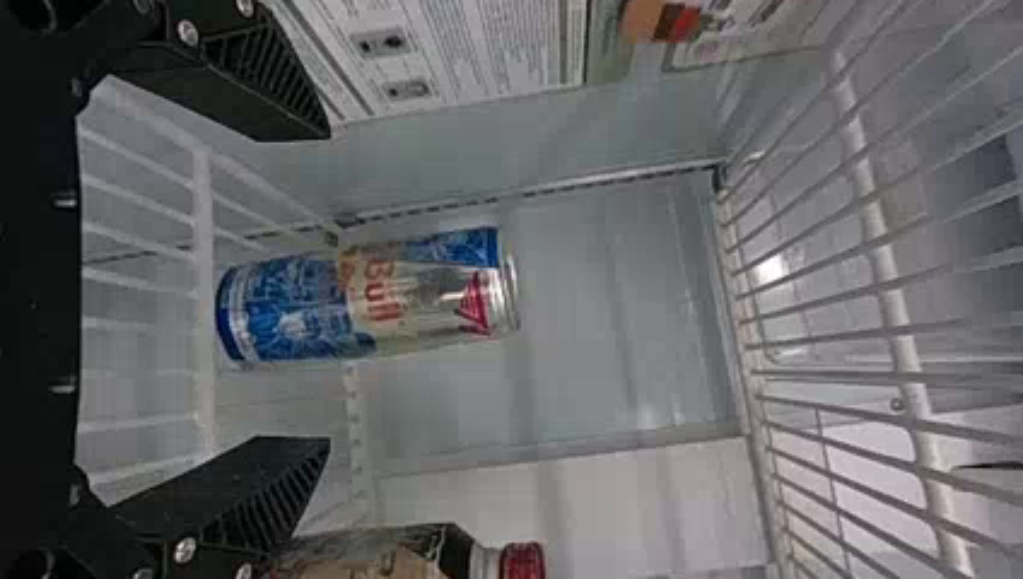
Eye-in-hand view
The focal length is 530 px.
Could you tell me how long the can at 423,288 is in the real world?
Approximately 0.131 meters.
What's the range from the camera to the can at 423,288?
Approximately 0.224 meters.
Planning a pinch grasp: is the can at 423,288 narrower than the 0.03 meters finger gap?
No.
